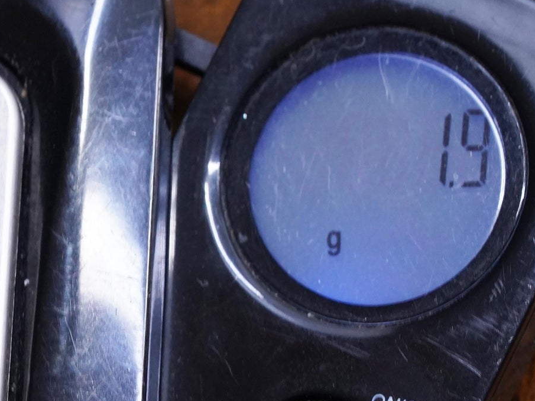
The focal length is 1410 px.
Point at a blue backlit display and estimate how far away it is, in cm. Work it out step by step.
Pixel: (377, 178)
Edges: (279, 263), (477, 94)
Size in the image = sqrt((477 - 279)^2 + (263 - 94)^2) = 260 px
Actual size: about 2.2 cm
Distance from the camera = focal length * actual size / size in the image = 1410 * 2.2 / 260 = 11.9 cm
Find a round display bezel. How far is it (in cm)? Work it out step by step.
Pixel: (284, 86)
Edges: (224, 214), (517, 117)
Size in the image = sqrt((517 - 224)^2 + (214 - 117)^2) = 309 px
Actual size: about 2.6 cm
Distance from the camera = focal length * actual size / size in the image = 1410 * 2.6 / 309 = 11.9 cm
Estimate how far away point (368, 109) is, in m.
0.12
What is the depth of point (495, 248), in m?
0.12
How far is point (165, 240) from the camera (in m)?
0.12
